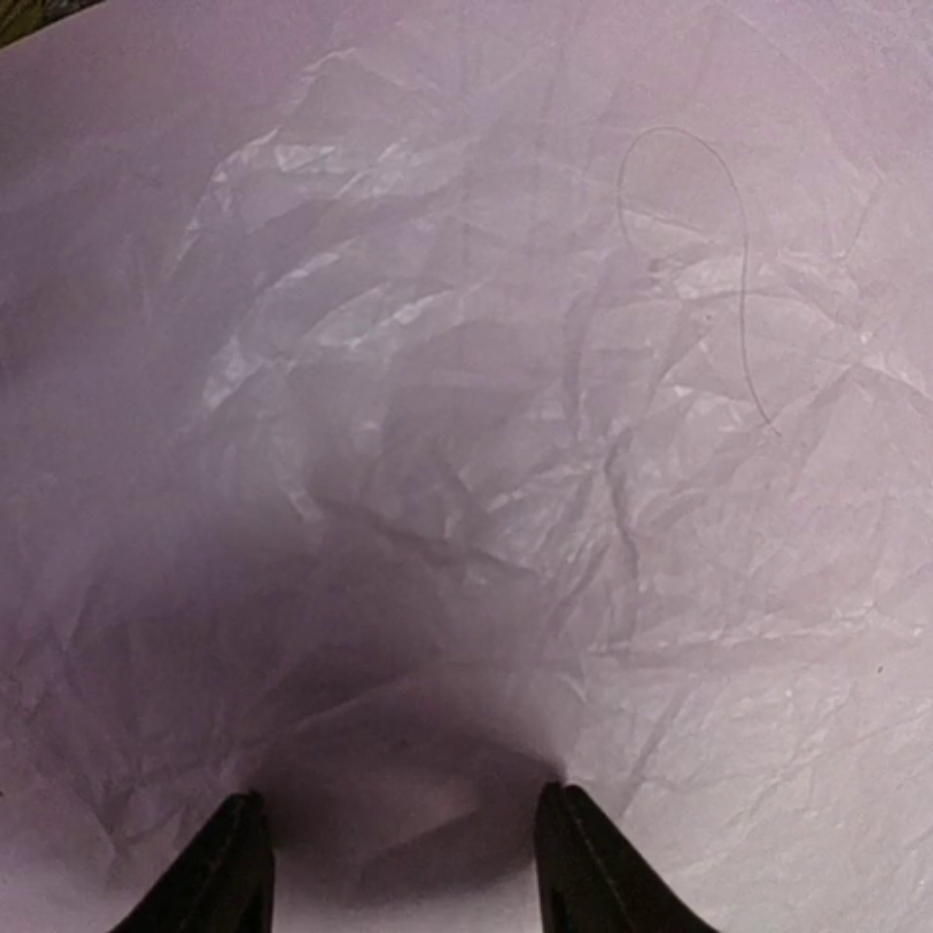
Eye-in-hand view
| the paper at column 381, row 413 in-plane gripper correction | 0.004 m left; 0.059 m up. |
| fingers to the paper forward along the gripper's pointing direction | 0.018 m. |
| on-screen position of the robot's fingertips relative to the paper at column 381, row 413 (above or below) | Below. |
